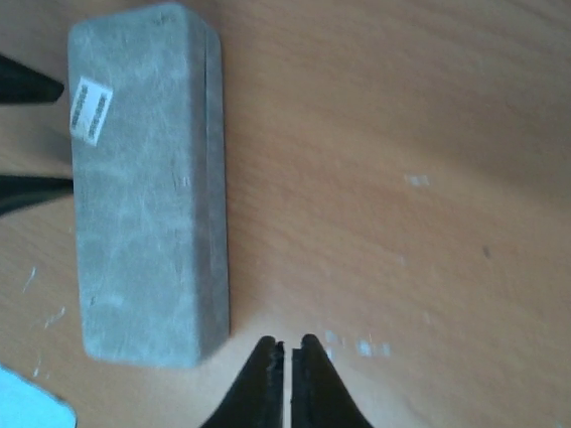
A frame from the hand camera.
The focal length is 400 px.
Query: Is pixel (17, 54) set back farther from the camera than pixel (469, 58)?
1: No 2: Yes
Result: 2
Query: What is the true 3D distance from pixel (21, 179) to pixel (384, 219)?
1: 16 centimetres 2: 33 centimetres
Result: 1
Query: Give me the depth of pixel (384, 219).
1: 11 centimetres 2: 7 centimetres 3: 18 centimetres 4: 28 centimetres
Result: 3
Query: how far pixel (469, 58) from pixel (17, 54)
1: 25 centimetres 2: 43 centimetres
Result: 1
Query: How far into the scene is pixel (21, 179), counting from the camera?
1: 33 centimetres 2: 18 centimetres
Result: 2
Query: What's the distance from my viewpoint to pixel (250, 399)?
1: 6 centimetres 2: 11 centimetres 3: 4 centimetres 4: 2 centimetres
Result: 1
